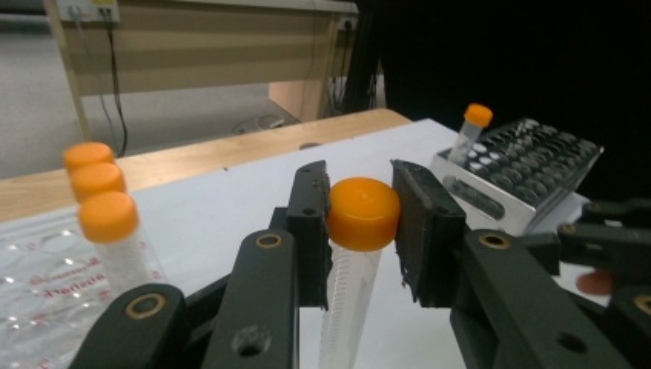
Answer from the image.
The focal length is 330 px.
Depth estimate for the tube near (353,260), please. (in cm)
about 9 cm
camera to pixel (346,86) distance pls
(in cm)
about 155 cm
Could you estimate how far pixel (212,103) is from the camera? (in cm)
about 214 cm
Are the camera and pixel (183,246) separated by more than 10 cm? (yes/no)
yes
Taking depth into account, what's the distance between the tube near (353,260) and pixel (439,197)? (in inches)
about 1 in
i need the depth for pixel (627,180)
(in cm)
about 83 cm
